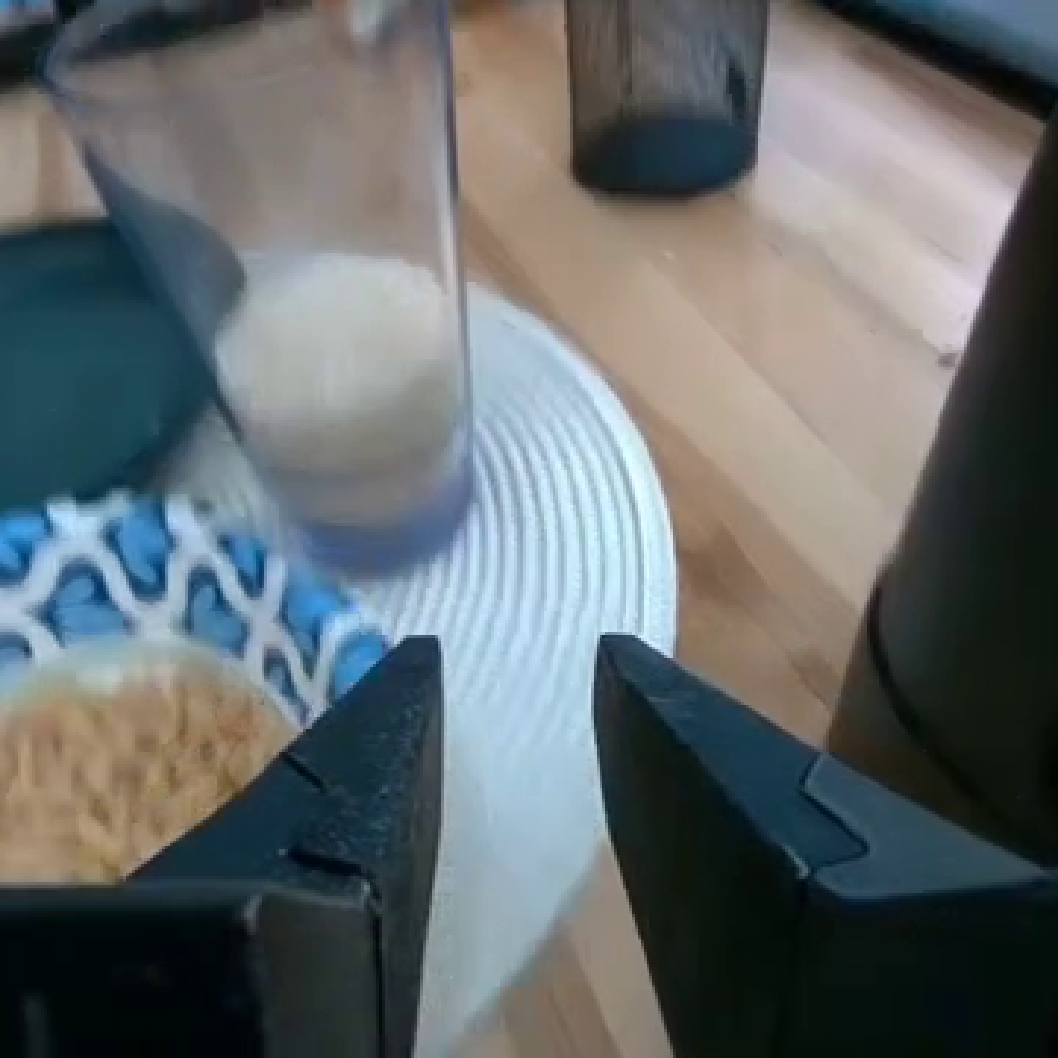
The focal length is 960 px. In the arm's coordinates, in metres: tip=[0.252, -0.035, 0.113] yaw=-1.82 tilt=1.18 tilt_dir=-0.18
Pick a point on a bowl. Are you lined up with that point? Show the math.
Bowl: pixel (74, 739)
Going straight down, the gripper lands at: (614, 1050)
Offset right in the picture ≈ -0.125 m
Offset up in the picture ≈ 0.072 m
Picture right, in the arm's axes = (cos(yaw), sin(yaw)) = (cos(-1.82), sin(-1.82)) = (-0.247, -0.969)
Picture up, in the arm's axes = (-sin(yaw), cos(yaw)) = (0.969, -0.247)
Move = offset right * picture right + offset up * picture up = -0.125 * (-0.247, -0.969) + 0.072 * (0.969, -0.247) = (0.101, 0.103) m
Goal = tip + move = (0.252, -0.035) + (0.101, 0.103) = (0.353, 0.068) m
Distance to move = sqrt(0.101^2 + 0.103^2) = 0.144 m
Lined up (within 0.02 m)? 0.144 >= 0.02, so no
